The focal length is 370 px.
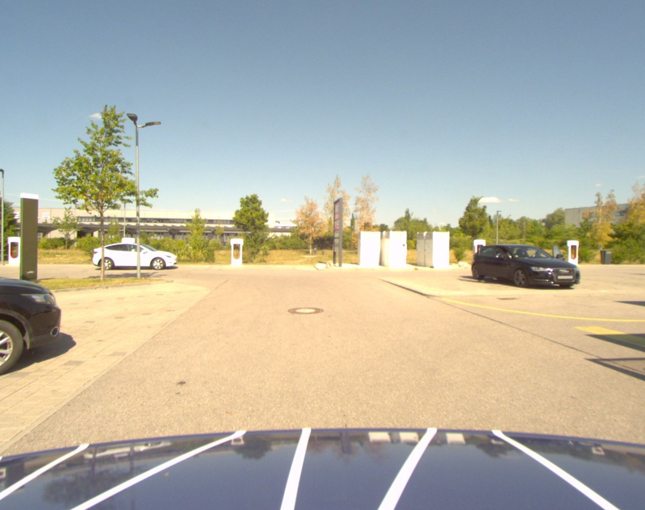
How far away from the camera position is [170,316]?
8.32m

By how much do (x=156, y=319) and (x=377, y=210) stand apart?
117 feet

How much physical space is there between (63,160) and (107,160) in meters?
1.38

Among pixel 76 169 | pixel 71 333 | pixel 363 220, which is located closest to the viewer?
pixel 71 333

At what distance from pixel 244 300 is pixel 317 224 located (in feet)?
102

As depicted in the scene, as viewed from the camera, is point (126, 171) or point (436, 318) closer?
point (436, 318)

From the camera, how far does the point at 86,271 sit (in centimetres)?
2050

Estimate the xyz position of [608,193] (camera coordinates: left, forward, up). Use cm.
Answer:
(-3861, 5181, 839)

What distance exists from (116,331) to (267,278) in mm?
10006

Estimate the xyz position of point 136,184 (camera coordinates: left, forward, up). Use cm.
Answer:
(707, 1362, 267)

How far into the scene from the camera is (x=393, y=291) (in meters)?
12.1

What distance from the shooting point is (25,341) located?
430 centimetres

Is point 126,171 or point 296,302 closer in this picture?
point 296,302

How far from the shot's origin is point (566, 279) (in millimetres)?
11896

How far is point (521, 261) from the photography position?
1280 centimetres

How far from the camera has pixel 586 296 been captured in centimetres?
1061

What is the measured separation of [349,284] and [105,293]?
325 inches

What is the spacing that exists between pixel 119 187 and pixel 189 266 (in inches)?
493

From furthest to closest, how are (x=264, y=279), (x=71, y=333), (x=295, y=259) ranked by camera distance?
(x=295, y=259) → (x=264, y=279) → (x=71, y=333)

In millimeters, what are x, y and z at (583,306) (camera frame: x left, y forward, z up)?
(-6289, 9305, -1240)

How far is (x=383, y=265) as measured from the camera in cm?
2460

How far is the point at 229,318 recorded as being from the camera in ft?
26.3
